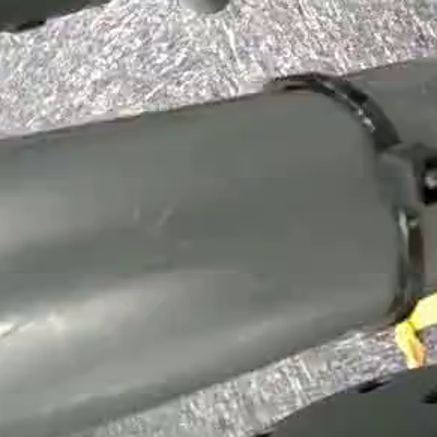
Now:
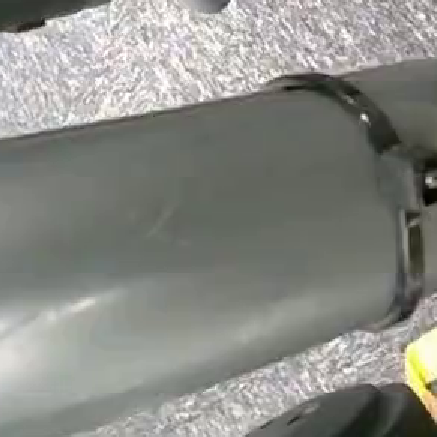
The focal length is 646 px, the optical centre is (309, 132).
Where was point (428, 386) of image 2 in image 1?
[417, 333]
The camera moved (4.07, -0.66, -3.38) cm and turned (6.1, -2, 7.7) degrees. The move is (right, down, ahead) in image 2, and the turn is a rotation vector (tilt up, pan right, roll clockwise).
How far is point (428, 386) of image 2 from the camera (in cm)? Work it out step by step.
In image 1: (417, 333)
Lens distortion: small
Corrected for the turn = (417, 333) rotated by (-6.1, 2, -7.7) degrees = (477, 394)
Parallax in x = 477 − 428 = 49 px
Pixels from centre = 477 − 309 = 168 px
Depth = (focal length × move right − pixels from centre × move ahead) ÷ parallax = (646 × 4.07 − 168 × (-3.38)) ÷ 49 = (2629.22 − (-567.84)) ÷ 49 = 3197.06 ÷ 49 = 65.2 cm
